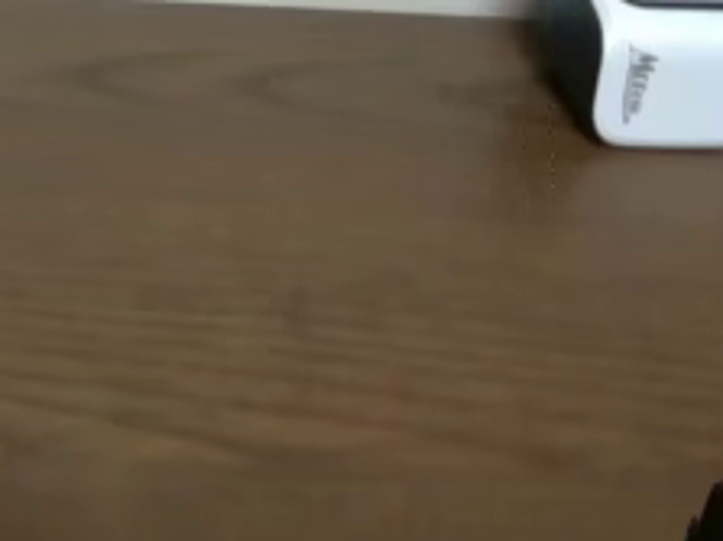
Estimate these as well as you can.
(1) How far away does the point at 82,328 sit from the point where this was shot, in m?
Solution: Estimated at 0.368 meters.
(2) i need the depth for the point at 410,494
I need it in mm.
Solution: Estimated at 335 millimeters.
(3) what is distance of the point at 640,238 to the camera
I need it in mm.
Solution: That's 469 millimeters.
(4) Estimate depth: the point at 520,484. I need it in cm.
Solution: Depth: 34.5 centimeters.
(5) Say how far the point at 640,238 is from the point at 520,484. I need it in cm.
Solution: Around 16.2 centimeters, point to point.
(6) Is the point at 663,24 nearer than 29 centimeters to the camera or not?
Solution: no
